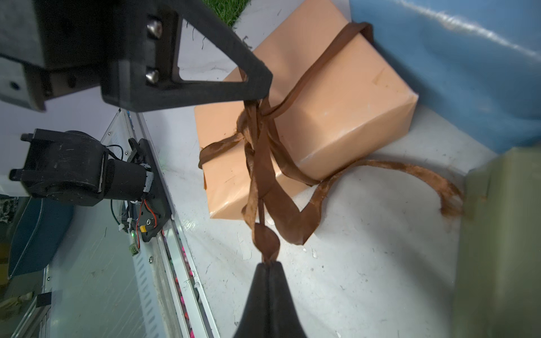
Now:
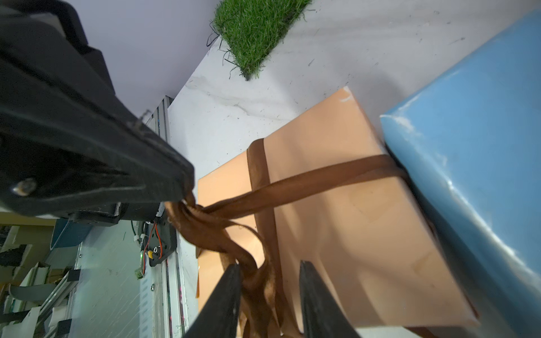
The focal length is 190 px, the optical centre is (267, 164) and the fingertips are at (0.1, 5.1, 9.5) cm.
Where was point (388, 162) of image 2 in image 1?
[353, 27]
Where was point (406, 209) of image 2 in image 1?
[365, 50]
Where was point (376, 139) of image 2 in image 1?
[343, 16]
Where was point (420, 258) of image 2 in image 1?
[377, 74]
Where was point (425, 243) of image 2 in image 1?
[380, 63]
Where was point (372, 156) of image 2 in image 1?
[343, 28]
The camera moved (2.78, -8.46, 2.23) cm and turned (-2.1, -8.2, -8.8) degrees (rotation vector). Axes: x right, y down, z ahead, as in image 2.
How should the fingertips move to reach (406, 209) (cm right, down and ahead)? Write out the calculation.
Same point in image 1: (365, 50)
Lens distortion: small, but non-square pixels can throw off triangulation
Depth by eye ≈ 9.2 cm
Right of the camera ≈ 6.8 cm
Down from the camera ≈ 2.0 cm
Offset = (right, down, depth) − fingertips = (6.8, 2.0, 9.2) − (0.1, 5.1, 9.5) = (6.7, -3.1, -0.3) cm
Is that point where the fingertips would close? no
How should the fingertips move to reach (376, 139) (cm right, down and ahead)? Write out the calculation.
Same point in image 1: (343, 16)
Lens distortion: small, but non-square pixels can throw off triangulation
Depth by eye ≈ 11.1 cm
Right of the camera = (x − centre x) × depth ÷ focal length = (376 − 267) × 11.1 ÷ 190 = 6.4 cm
Down from the camera = (y − centre y) × depth ÷ focal length = (139 − 164) × 11.1 ÷ 190 = -1.5 cm
Offset = (right, down, depth) − fingertips = (6.4, -1.5, 11.1) − (0.1, 5.1, 9.5) = (6.3, -6.6, 1.6) cm
Is that point where the fingertips would close? no
